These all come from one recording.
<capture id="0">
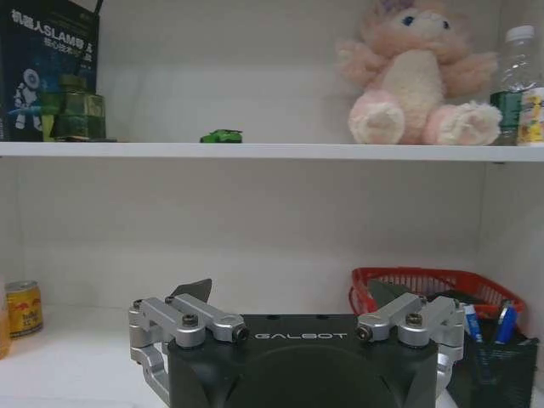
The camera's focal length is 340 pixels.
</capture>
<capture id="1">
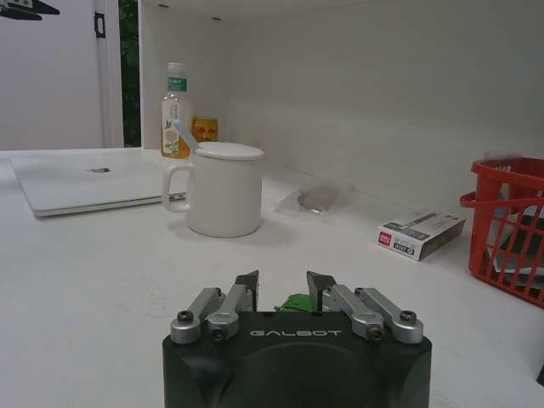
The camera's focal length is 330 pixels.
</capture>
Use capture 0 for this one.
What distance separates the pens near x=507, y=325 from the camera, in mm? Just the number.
447
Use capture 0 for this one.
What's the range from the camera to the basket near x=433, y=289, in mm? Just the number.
665
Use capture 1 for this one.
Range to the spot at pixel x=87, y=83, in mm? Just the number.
2189
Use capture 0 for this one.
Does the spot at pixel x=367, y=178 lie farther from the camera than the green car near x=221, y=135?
yep
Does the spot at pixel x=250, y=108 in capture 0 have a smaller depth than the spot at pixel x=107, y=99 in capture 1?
yep
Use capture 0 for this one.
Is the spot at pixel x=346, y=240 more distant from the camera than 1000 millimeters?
nope
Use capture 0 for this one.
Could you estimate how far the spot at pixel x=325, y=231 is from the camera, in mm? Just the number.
680
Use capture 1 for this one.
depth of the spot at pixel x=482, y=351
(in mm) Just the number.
241
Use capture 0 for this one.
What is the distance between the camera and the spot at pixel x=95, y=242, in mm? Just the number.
723
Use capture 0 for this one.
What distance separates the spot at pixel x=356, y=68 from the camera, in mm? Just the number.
530
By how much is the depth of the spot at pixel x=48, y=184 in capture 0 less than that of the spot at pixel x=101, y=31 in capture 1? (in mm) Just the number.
1434
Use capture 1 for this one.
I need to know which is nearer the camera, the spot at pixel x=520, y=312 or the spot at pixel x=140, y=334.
spot at pixel x=140, y=334
